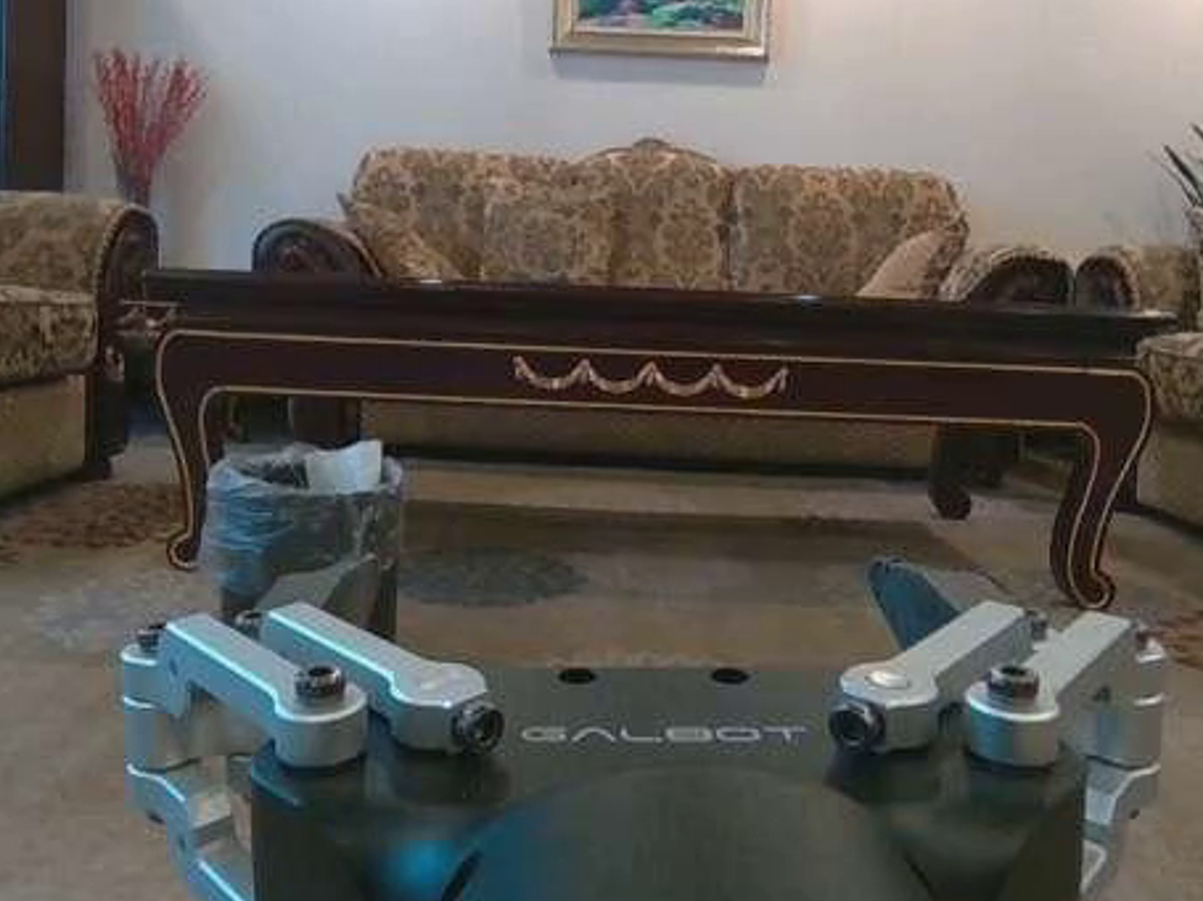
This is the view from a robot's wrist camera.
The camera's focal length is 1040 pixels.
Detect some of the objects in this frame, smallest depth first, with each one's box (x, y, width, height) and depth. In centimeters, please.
dark wood coffee table: [143, 270, 1028, 338], 172.6 cm
floral cushion: [344, 198, 119, 82], 304.3 cm
floral cushion: [857, 225, 108, 74], 309.4 cm
floral cushion: [481, 172, 132, 113], 335.6 cm
floral cushion: [730, 166, 232, 130], 345.2 cm
floral cushion: [582, 140, 150, 151], 349.9 cm
floral sofa: [254, 140, 817, 328], 350.6 cm
floral cushion: [346, 148, 222, 129], 351.3 cm
red decorative plant: [93, 48, 113, 158], 370.6 cm

